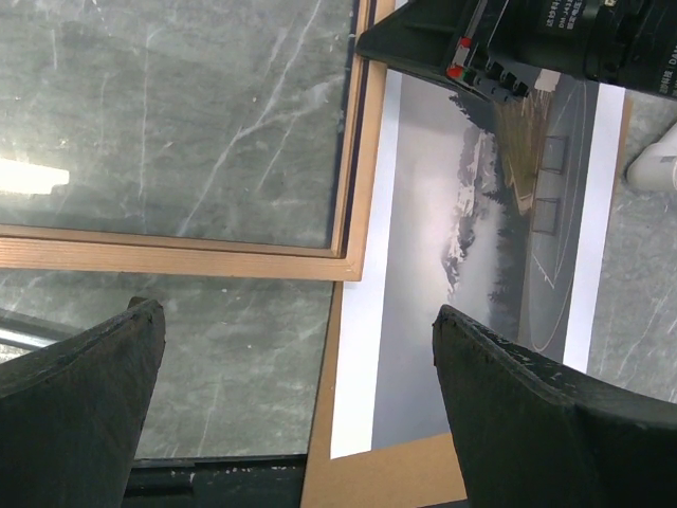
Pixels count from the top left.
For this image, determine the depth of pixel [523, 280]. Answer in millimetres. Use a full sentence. From where the picture was taken, pixel [523, 280] is about 432 millimetres away.
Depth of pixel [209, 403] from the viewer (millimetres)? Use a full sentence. Pixel [209, 403] is at a depth of 307 millimetres.
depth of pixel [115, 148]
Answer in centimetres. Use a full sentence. Pixel [115, 148] sits 25.8 centimetres from the camera.
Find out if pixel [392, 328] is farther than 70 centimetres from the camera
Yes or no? No
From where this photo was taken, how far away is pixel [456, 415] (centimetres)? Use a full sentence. In camera coordinates, pixel [456, 415] has a depth of 12.5 centimetres.
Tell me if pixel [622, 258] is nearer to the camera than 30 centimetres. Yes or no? No
